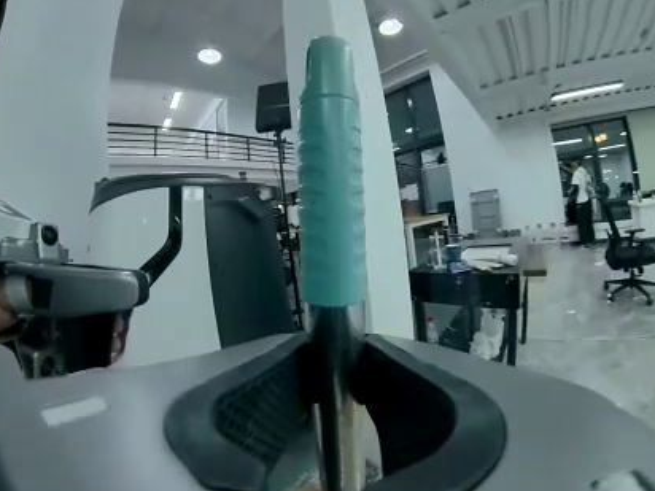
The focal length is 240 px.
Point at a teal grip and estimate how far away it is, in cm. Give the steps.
Pixel: (328, 112)
Edges: (299, 172), (361, 170)
Size in the image = √((361 − 299)² + (172 − 170)²) = 62 px
Actual size ≈ 2.3 cm
Distance from the camera = focal length × actual size ÷ size in the image = 240 × 2.3 ÷ 62 = 8.9 cm
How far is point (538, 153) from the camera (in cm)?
407.1
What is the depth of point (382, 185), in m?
0.668
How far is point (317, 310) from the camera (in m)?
0.085
